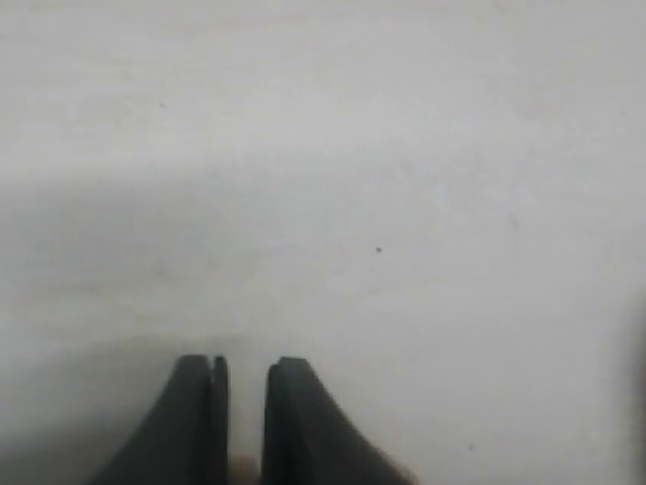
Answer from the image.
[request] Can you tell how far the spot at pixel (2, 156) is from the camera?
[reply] 15.0 centimetres
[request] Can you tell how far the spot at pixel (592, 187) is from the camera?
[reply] 18.1 centimetres
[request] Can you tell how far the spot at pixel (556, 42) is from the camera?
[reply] 18.1 centimetres
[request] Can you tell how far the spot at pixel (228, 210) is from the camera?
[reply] 16.0 centimetres
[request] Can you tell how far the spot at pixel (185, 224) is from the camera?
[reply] 15.8 centimetres
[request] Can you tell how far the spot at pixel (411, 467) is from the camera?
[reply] 16.7 centimetres
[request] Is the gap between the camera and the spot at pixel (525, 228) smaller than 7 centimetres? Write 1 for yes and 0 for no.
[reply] 0
